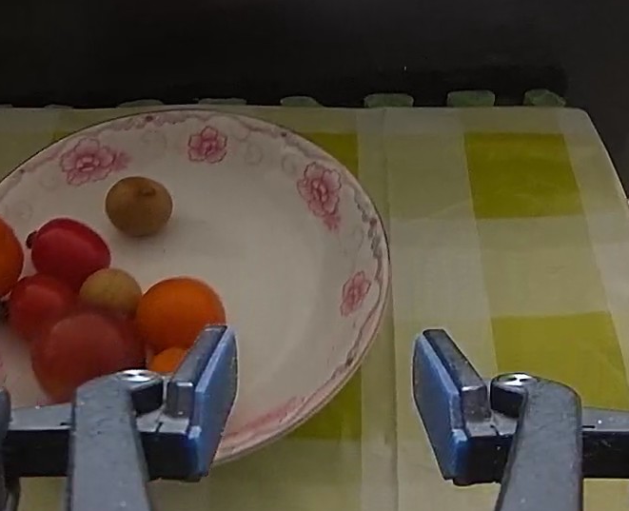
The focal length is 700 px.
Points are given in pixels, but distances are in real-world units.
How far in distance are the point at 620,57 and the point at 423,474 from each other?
0.259 m

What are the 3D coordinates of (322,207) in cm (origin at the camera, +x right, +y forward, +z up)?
(0.3, 30.7, 2.0)

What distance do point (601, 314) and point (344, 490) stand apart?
134 millimetres

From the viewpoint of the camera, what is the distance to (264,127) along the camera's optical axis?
322 mm

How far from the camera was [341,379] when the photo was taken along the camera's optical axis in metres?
0.237

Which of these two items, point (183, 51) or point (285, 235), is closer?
point (285, 235)

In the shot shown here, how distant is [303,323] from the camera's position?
28.2 centimetres

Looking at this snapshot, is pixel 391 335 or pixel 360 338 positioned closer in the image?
pixel 360 338

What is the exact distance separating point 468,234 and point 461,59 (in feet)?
0.345

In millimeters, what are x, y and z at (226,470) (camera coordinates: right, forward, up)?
(-32, 252, -79)

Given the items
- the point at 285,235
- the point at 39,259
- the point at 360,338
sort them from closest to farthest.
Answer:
the point at 360,338 < the point at 39,259 < the point at 285,235

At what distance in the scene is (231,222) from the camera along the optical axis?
31.8 centimetres

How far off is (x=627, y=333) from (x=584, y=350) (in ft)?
0.074

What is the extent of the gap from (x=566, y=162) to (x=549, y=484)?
0.302 meters

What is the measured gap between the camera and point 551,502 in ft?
0.223

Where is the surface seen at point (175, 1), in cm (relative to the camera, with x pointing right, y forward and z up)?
(-7.0, 33.2, 12.5)

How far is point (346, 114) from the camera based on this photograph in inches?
14.59

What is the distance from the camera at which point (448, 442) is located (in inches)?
4.03

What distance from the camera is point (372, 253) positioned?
0.276 meters

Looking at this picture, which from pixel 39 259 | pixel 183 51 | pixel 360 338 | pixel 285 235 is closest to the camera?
pixel 360 338

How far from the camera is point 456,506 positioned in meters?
0.240

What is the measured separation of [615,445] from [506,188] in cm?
26.1

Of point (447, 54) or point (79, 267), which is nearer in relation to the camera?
point (79, 267)
